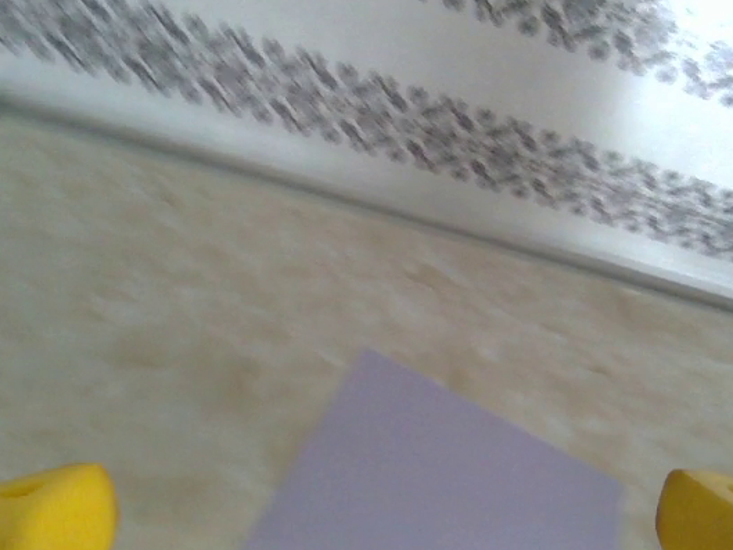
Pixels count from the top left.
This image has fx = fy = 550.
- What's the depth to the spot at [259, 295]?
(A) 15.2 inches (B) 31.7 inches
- A
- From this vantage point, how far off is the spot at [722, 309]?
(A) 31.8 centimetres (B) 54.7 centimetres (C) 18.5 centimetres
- B
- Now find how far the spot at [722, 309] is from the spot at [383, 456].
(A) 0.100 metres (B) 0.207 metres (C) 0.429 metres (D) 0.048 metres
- C
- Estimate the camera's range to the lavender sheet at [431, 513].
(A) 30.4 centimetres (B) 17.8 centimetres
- A
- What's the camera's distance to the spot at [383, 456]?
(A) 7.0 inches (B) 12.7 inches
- B
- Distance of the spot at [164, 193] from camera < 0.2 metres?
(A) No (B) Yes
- A
